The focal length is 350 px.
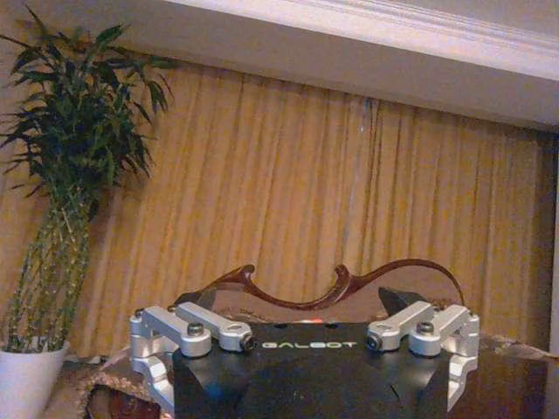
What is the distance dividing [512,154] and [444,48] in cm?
142.1

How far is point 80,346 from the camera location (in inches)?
93.25

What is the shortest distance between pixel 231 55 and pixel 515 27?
5.793ft

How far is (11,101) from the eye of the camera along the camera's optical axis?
7.670ft

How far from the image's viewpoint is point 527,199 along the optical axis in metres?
2.84

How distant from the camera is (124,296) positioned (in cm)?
242.2

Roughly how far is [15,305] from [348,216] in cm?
211.3

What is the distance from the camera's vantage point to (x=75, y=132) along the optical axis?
172.6cm

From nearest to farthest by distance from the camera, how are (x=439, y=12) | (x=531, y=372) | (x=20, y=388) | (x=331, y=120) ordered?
1. (x=531, y=372)
2. (x=20, y=388)
3. (x=439, y=12)
4. (x=331, y=120)

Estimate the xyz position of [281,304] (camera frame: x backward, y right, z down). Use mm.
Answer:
(-2003, 4, 530)

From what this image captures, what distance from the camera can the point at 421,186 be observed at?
9.081 ft

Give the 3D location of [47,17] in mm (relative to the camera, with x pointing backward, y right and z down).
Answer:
(-2197, -1504, -1267)

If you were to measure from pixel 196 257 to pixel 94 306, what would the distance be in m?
0.77

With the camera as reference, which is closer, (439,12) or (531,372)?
(531,372)

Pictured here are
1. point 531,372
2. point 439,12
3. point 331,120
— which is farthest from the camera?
point 331,120

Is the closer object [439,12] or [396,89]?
[439,12]

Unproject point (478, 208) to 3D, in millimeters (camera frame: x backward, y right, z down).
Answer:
(-2796, 1615, -43)

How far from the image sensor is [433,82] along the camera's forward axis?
2.31 metres

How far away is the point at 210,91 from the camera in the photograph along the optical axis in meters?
2.66

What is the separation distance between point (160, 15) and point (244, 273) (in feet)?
5.28

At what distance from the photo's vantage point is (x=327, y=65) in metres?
2.31

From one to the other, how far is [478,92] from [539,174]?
44.00 inches

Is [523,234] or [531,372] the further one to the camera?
[523,234]
